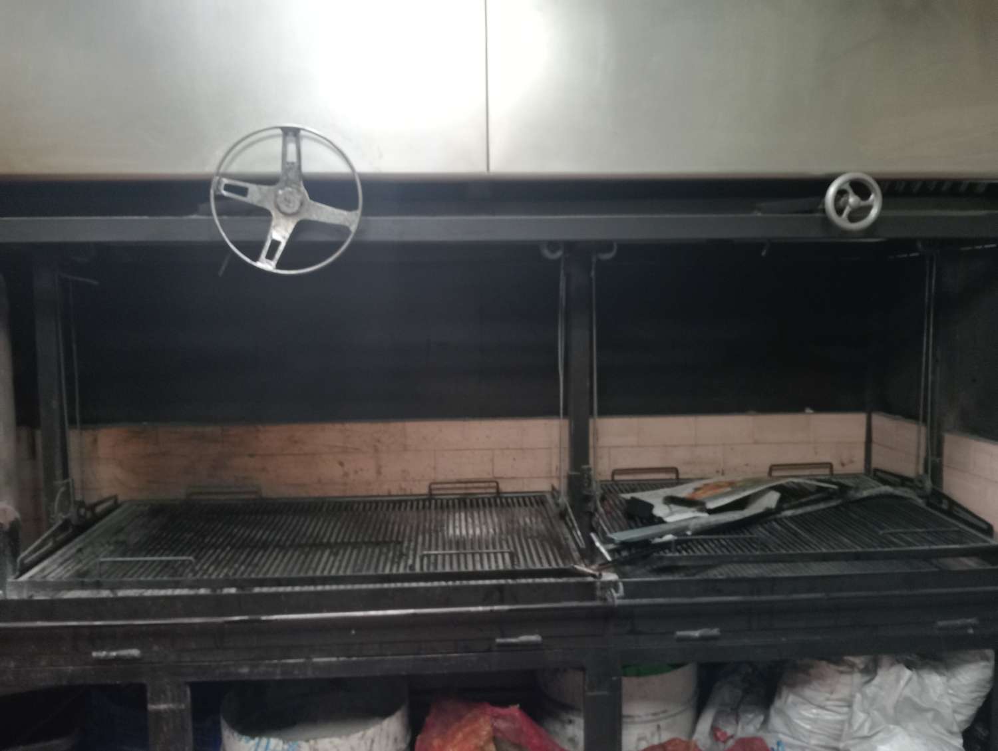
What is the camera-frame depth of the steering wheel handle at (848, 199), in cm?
257.0
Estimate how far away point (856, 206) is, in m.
2.542
